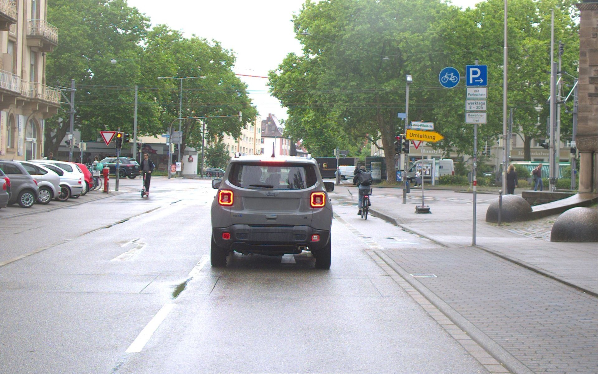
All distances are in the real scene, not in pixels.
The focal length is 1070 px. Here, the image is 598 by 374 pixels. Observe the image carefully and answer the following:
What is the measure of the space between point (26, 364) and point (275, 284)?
18.7ft

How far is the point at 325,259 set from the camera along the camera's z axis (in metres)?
15.3

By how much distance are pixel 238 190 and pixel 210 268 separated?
1.16 metres

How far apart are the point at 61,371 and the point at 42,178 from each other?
28.1 metres

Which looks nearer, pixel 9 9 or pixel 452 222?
pixel 452 222

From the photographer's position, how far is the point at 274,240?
49.3 ft

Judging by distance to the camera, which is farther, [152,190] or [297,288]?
[152,190]

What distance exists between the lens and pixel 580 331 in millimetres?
10028

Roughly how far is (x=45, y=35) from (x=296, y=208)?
156ft

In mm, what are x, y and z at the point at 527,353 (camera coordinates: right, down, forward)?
(1868, 1369, 8662)

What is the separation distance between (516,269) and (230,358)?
8683 mm

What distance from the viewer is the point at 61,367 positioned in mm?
7868

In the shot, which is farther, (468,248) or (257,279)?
(468,248)

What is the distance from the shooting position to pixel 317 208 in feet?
49.6

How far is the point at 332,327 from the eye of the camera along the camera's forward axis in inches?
396

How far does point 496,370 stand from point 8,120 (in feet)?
160

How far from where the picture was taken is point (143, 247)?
736 inches

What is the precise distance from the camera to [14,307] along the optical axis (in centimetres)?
1104

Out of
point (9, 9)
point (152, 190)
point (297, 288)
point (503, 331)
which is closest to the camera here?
point (503, 331)

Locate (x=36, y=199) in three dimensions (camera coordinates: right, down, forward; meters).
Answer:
(-8.53, 0.54, 34.92)

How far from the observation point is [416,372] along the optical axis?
779cm

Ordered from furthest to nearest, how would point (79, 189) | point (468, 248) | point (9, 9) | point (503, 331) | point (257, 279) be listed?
1. point (9, 9)
2. point (79, 189)
3. point (468, 248)
4. point (257, 279)
5. point (503, 331)

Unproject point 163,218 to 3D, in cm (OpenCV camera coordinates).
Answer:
(-362, 94, 2886)
